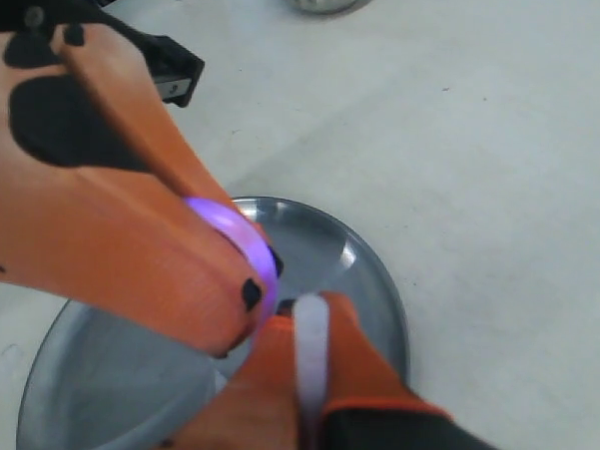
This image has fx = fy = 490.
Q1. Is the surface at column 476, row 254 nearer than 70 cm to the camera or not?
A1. yes

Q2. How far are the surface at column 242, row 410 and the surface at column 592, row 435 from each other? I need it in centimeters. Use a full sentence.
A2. The distance separating the surface at column 242, row 410 and the surface at column 592, row 435 is roughly 23.8 cm.

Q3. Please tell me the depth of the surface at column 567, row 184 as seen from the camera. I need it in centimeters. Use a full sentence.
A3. From where the picture was taken, the surface at column 567, row 184 is about 32.7 cm away.

